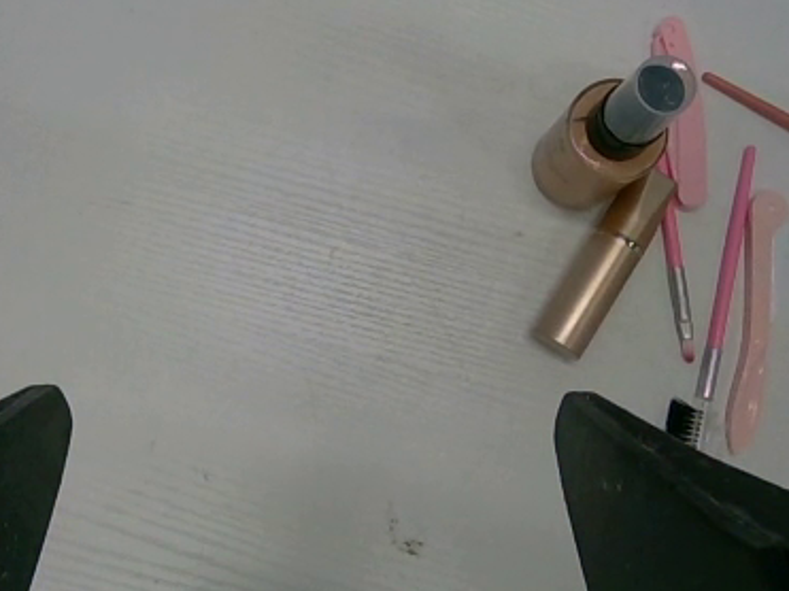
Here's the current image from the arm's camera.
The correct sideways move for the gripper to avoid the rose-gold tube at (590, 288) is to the left.
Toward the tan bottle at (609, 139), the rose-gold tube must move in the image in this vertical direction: up.
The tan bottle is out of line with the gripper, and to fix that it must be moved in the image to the left.
